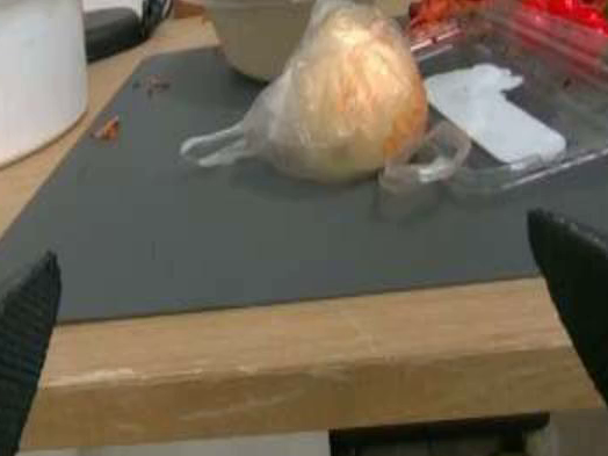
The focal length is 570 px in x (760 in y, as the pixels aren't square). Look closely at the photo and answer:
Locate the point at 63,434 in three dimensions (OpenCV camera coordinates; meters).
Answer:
(-0.091, 0.059, 0.205)

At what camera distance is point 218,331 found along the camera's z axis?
0.697 ft

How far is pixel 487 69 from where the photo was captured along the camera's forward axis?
0.373 metres

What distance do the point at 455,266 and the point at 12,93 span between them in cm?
30.5

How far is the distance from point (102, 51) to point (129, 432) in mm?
483

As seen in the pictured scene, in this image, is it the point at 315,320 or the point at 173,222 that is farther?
the point at 173,222

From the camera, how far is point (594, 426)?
1232 mm

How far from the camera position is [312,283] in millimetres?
228

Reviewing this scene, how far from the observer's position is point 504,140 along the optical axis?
0.294 metres

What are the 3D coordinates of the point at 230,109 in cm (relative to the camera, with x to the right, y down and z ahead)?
(-5.5, -6.5, 40.9)

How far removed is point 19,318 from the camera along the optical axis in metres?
0.099

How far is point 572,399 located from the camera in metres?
0.192

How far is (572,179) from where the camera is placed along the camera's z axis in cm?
26.4

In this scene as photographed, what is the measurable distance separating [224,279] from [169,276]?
2.6 centimetres

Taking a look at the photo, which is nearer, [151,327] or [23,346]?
[23,346]

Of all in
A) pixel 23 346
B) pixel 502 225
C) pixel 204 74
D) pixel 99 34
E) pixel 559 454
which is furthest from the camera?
pixel 559 454

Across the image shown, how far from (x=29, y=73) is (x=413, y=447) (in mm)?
1040

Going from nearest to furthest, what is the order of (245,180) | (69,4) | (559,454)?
(245,180) < (69,4) < (559,454)

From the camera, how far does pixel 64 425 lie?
20.3cm

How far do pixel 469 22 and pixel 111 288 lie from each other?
0.308m

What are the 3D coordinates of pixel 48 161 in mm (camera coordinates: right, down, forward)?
(-181, -35, 380)

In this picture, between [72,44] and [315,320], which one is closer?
[315,320]
